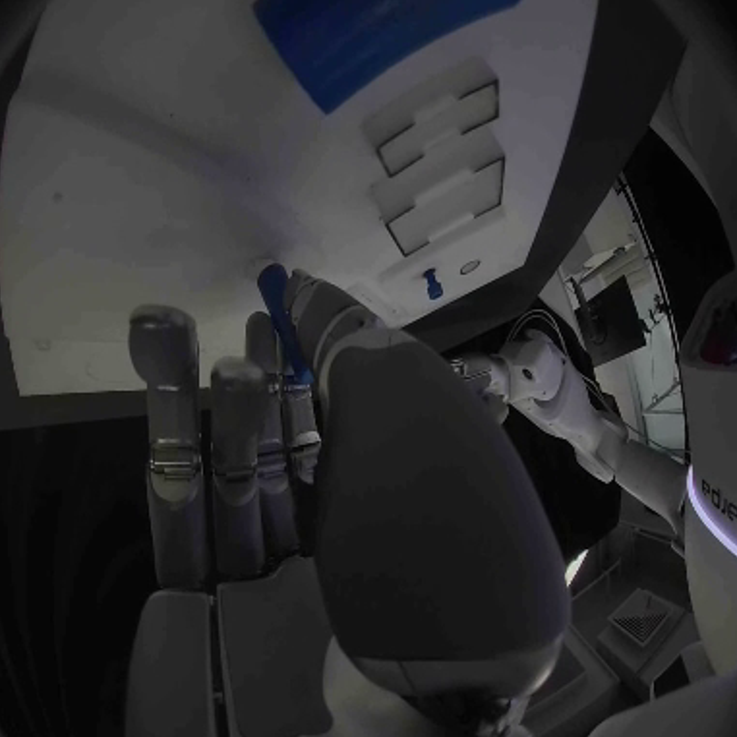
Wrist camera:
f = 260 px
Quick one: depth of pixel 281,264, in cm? roughly 13.6 cm
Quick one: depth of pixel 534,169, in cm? roughly 14.0 cm
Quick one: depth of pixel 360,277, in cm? roughly 20.3 cm
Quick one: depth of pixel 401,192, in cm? roughly 11.6 cm
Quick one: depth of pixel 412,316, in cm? roughly 34.1 cm
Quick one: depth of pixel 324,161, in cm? roughly 10.1 cm
